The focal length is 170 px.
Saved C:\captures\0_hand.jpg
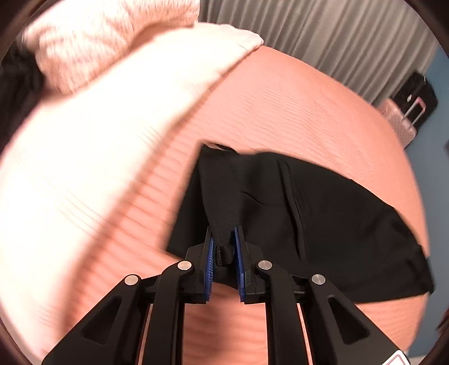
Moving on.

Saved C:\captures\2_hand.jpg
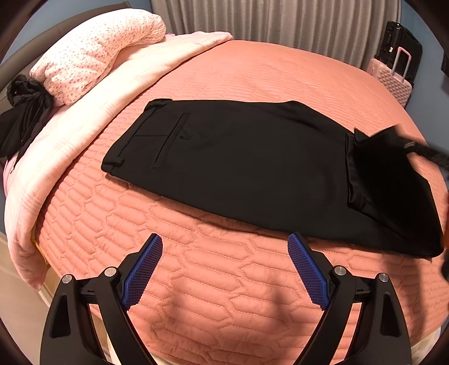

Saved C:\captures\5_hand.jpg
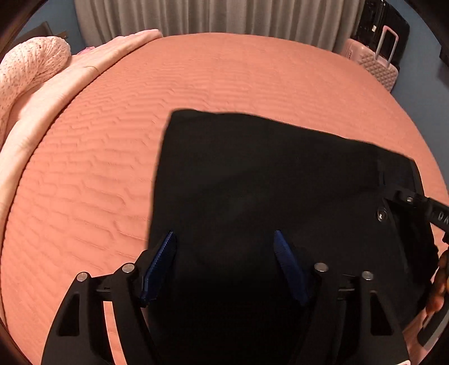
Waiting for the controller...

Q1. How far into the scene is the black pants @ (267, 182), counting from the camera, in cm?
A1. approximately 15.0 centimetres

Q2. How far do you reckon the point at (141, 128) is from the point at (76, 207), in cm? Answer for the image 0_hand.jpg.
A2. approximately 15.0 centimetres

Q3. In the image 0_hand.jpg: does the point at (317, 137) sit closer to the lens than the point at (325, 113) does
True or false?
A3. true

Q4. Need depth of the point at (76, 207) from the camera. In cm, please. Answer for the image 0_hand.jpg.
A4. approximately 15.5 centimetres

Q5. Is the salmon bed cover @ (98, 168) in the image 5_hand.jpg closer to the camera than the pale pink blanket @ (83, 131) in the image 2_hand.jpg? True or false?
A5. true

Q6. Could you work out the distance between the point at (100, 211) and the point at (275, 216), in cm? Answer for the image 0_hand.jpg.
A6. approximately 21.1 centimetres

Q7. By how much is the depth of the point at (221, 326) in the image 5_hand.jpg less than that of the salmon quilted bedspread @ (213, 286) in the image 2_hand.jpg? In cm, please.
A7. 6.8 centimetres

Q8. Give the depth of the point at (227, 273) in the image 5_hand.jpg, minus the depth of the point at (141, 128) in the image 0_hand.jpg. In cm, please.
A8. -12.1 centimetres

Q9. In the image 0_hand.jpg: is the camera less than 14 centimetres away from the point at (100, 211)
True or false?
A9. false

